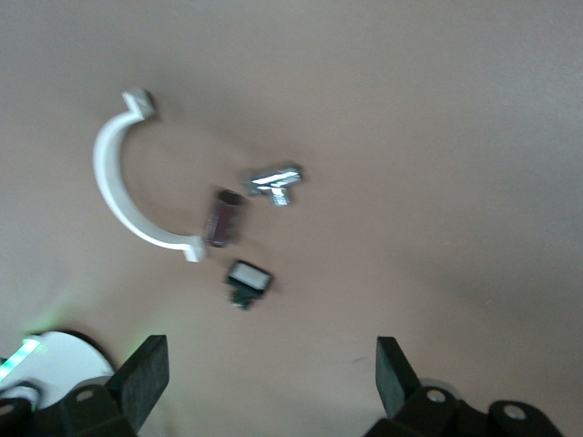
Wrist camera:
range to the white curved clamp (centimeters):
38.3
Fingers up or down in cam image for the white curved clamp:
up
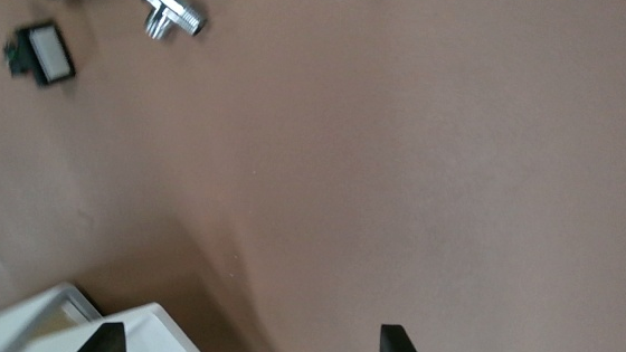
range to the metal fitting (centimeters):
31.2
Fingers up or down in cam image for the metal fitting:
up
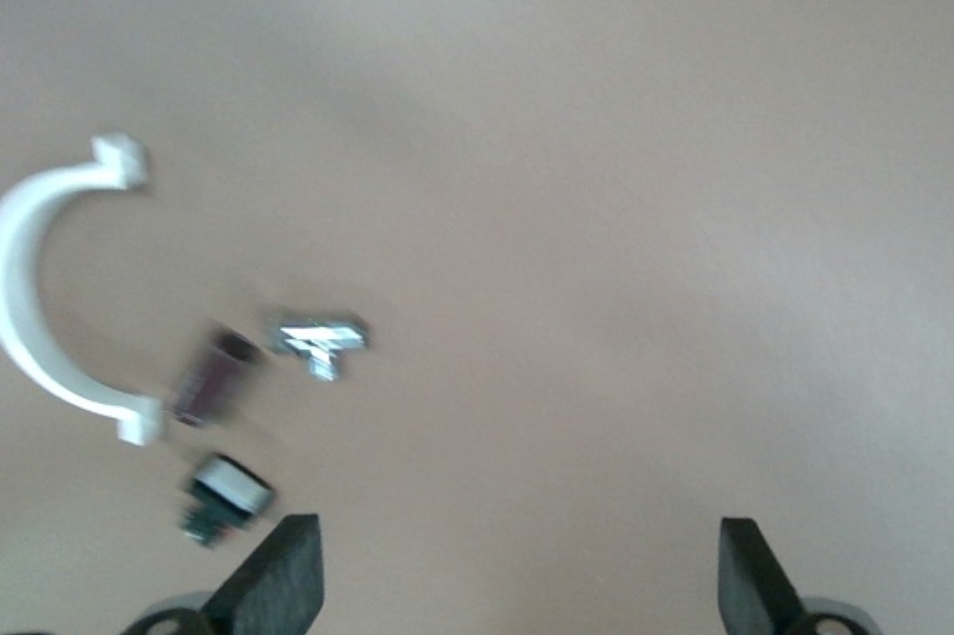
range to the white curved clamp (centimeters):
41.5
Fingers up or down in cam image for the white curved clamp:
up
